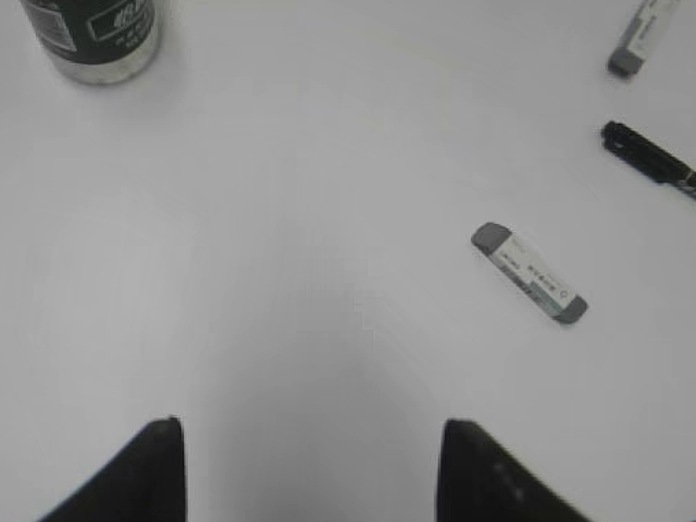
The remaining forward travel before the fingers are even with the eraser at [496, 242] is 231 mm.
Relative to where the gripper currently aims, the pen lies 172 mm right and 16 mm up.
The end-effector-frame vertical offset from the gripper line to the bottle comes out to 75 mm up.
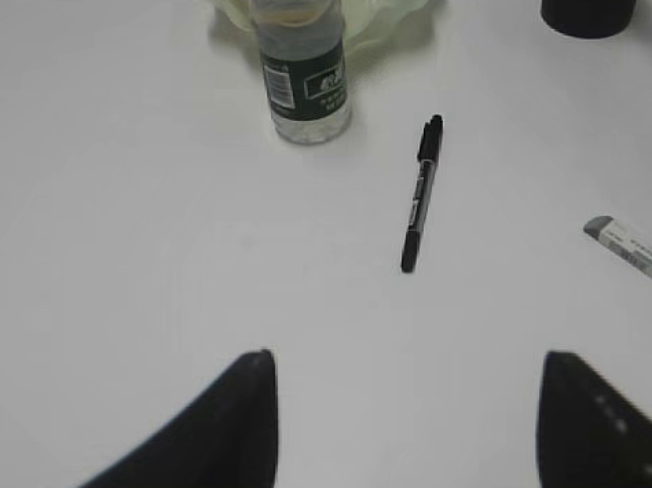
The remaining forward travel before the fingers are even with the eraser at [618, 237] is 293 mm.
